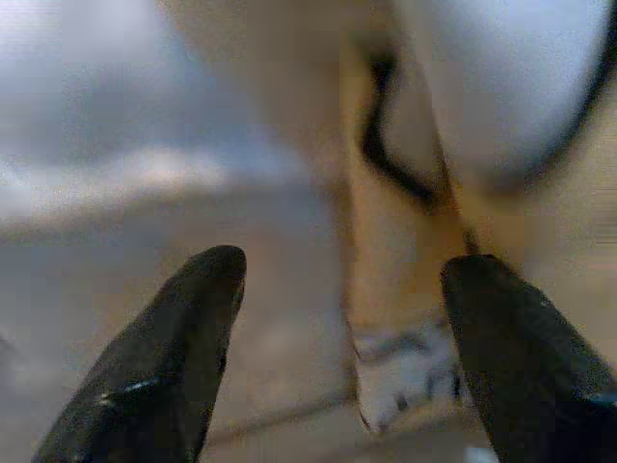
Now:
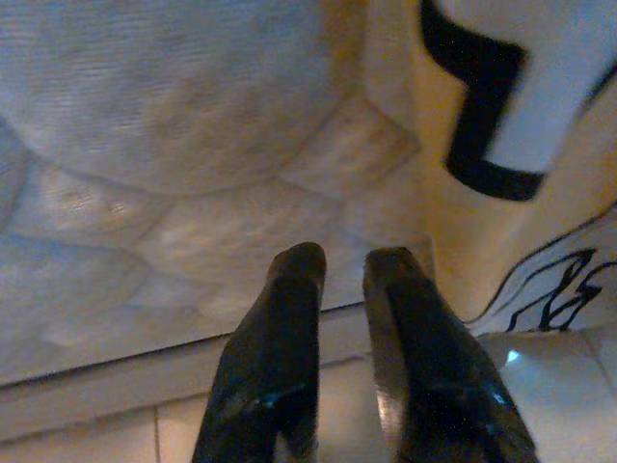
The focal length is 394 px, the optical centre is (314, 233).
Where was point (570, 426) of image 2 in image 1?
out of view
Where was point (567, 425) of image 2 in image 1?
out of view
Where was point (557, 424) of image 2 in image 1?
out of view
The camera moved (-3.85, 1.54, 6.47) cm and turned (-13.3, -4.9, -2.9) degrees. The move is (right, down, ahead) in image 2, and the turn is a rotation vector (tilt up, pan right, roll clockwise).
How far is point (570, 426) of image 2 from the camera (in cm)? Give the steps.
Same point in image 1: out of view, so can't triangulate
Depth ≈ 46.6 cm
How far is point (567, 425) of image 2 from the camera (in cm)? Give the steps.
Same point in image 1: out of view, so can't triangulate
Depth ≈ 46.7 cm
